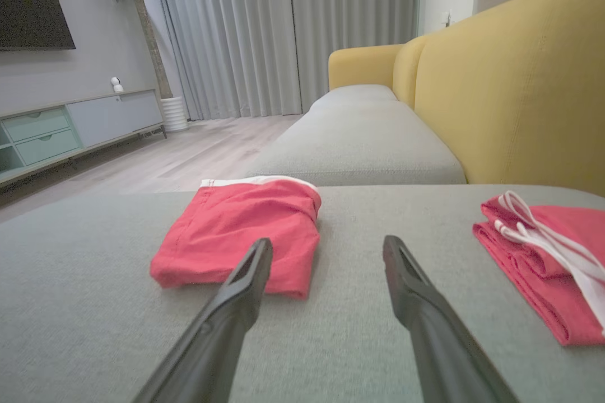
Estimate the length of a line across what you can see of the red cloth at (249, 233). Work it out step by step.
Physical span ≈ 15.4 cm
Edge pixels: (171, 227), (318, 240)
Span in the image = √((318 − 171)² + (240 − 227)²) = 148 px
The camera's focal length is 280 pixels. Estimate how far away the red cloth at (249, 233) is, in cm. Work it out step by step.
Depth = focal length × physical span ÷ span in the image = 280 × 15.4 ÷ 148 = 29.1 cm
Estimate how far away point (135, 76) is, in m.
2.884
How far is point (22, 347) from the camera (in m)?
0.223
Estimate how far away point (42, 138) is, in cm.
177.3
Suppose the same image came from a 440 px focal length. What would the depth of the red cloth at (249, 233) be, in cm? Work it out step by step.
Depth = focal length × physical span ÷ span in the image = 440 × 15.4 ÷ 148 = 45.8 cm
